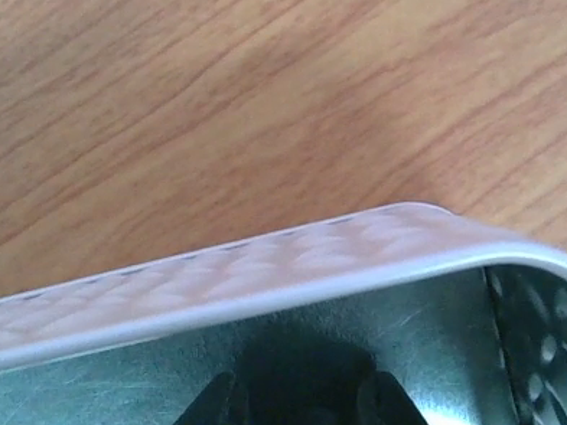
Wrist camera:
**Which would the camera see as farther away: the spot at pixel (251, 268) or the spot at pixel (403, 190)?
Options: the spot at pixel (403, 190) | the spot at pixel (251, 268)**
the spot at pixel (403, 190)

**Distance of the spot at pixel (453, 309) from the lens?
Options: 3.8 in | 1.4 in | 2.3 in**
3.8 in

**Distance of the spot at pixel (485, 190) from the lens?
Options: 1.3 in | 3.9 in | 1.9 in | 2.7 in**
3.9 in

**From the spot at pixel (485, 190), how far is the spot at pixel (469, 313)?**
0.9 in

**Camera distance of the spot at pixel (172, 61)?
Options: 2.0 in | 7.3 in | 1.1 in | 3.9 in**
3.9 in

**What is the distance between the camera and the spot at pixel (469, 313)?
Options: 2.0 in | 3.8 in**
3.8 in

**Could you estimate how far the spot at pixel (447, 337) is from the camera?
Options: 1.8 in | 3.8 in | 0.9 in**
3.8 in

